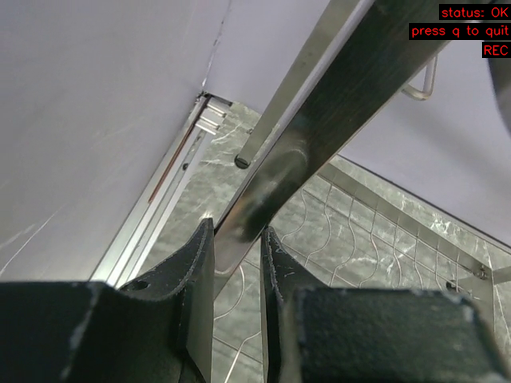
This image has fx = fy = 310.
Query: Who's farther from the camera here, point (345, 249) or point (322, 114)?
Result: point (345, 249)
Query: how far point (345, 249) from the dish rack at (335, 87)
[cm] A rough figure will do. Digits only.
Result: 40
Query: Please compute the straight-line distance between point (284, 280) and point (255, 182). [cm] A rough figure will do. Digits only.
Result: 4
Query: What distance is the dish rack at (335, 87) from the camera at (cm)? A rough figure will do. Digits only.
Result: 8
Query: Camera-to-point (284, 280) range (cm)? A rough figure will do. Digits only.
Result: 8
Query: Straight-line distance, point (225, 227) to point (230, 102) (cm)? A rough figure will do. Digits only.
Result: 41
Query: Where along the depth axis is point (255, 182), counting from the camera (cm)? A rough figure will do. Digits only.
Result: 11
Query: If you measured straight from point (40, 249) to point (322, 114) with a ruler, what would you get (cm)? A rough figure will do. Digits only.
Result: 16
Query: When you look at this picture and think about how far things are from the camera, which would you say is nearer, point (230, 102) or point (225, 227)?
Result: point (225, 227)
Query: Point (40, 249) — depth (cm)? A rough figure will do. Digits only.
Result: 16
